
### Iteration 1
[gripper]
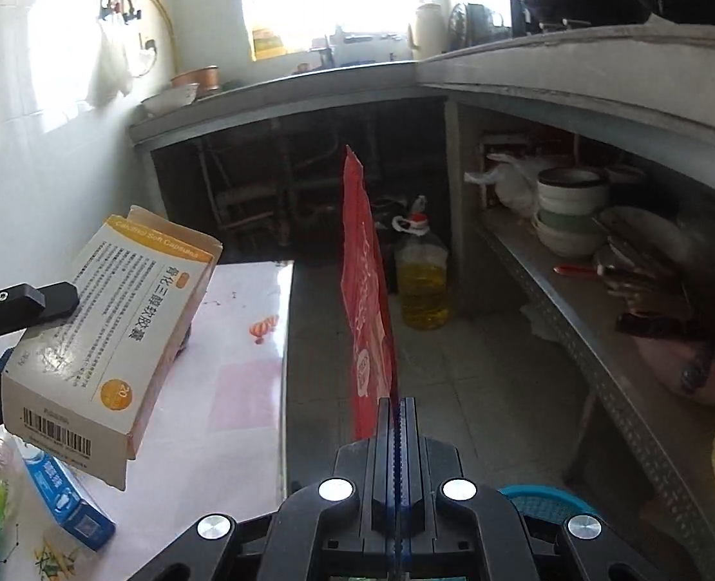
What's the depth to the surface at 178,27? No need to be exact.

Relative to the camera, the surface at 178,27 sits at a depth of 1372 millimeters.


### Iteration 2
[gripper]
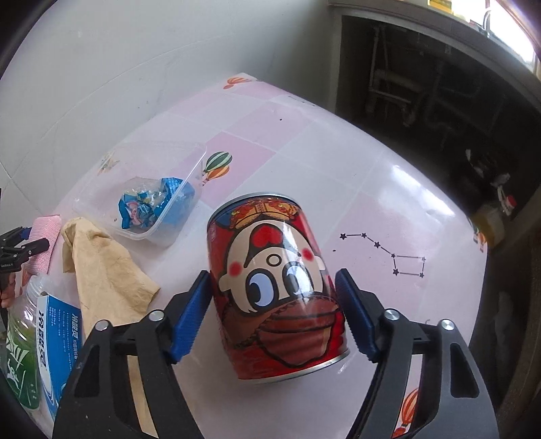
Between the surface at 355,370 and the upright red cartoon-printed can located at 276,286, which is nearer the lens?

Between the upright red cartoon-printed can located at 276,286 and the surface at 355,370, the lens is nearest to the upright red cartoon-printed can located at 276,286.

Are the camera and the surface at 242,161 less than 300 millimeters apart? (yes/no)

yes


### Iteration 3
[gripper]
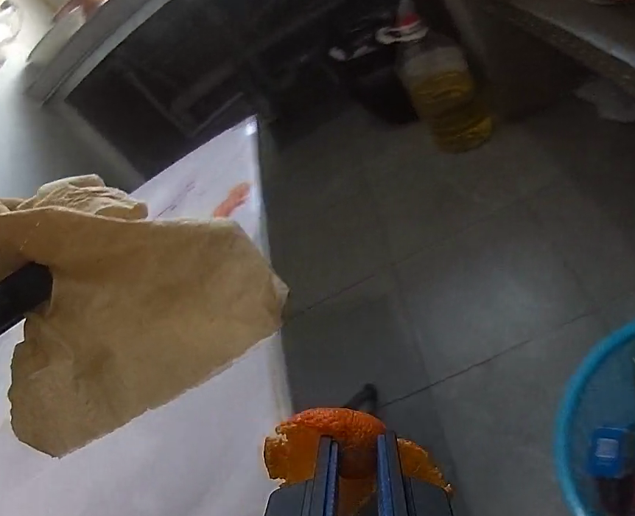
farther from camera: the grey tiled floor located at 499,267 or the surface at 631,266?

As for the grey tiled floor located at 499,267 and the surface at 631,266, the farther away is the grey tiled floor located at 499,267.

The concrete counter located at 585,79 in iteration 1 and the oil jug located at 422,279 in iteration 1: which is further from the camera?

Of the concrete counter located at 585,79 in iteration 1 and the oil jug located at 422,279 in iteration 1, the more remote from the camera is the oil jug.

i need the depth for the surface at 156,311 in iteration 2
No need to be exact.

The photo places the surface at 156,311 in iteration 2 at a depth of 71 millimeters.

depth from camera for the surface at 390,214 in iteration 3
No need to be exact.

The distance between the lens and the surface at 390,214 in iteration 3 is 1045 millimeters.

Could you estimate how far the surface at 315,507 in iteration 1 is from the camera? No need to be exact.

In camera coordinates, the surface at 315,507 in iteration 1 has a depth of 69 millimeters.

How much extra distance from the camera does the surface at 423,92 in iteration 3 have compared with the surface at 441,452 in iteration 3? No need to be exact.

Behind the surface at 441,452 in iteration 3, at a greater camera distance, sits the surface at 423,92 in iteration 3, by 388 millimeters.

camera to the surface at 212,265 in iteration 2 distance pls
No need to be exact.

The range from the camera to the surface at 212,265 in iteration 2 is 101 millimeters.

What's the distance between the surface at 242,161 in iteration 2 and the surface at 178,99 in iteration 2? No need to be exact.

The estimated distance from the surface at 178,99 in iteration 2 to the surface at 242,161 in iteration 2 is 333 millimeters.

